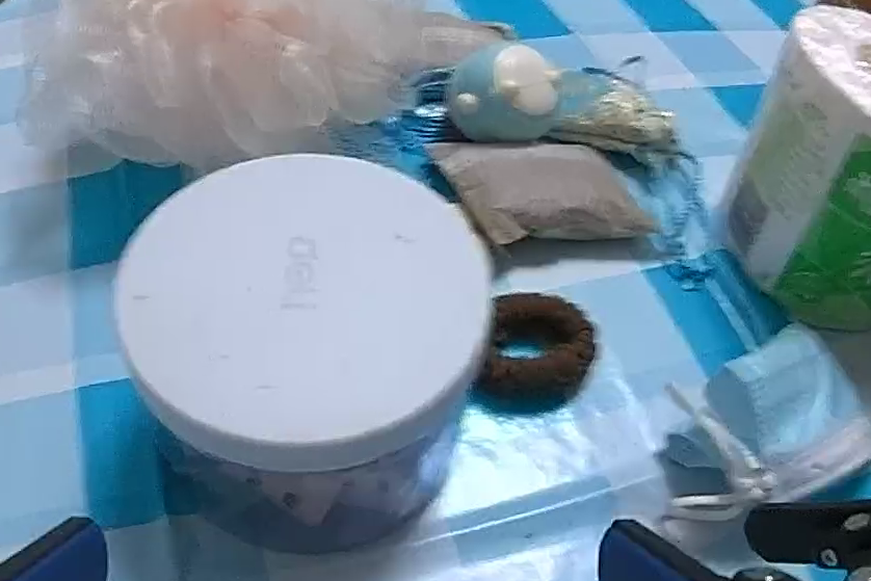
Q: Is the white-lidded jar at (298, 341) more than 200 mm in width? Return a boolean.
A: False
